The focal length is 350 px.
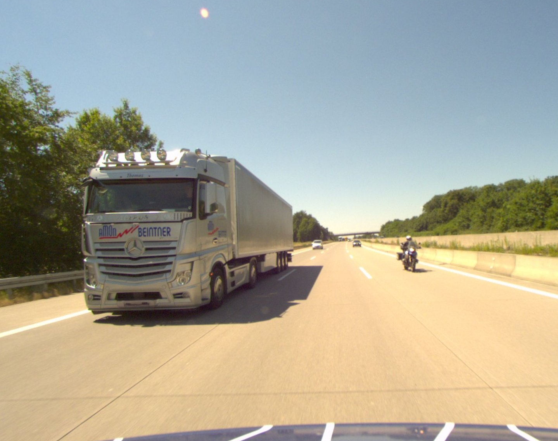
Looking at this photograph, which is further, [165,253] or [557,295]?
[557,295]

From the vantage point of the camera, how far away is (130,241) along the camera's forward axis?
7.82 m

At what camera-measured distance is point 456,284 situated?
37.7 ft

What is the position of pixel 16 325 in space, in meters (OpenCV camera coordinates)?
(-5.80, 2.41, 8.79)

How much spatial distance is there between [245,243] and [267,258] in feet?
12.5

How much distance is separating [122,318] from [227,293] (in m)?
2.44

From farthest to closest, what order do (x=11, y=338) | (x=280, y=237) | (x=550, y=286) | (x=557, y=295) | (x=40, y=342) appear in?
(x=280, y=237) > (x=550, y=286) > (x=557, y=295) > (x=11, y=338) > (x=40, y=342)

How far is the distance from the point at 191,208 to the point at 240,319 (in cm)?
277

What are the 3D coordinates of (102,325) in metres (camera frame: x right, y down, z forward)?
(-3.72, 2.31, 8.14)

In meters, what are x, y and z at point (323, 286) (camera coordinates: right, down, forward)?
(1.70, 2.43, 12.70)

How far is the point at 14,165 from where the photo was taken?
55.4 feet

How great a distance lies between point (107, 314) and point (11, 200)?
442 inches

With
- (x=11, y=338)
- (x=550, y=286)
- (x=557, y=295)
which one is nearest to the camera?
(x=11, y=338)

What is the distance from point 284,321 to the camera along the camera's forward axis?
734cm

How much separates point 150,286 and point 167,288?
0.40 m

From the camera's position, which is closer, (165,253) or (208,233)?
(165,253)

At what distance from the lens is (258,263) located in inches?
578

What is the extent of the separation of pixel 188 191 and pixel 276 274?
9.08 m

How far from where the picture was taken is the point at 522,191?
54886 mm

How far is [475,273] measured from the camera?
14.6 metres

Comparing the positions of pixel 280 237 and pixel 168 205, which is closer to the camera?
pixel 168 205

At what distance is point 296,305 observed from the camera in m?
9.12

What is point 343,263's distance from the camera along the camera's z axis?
82.5ft
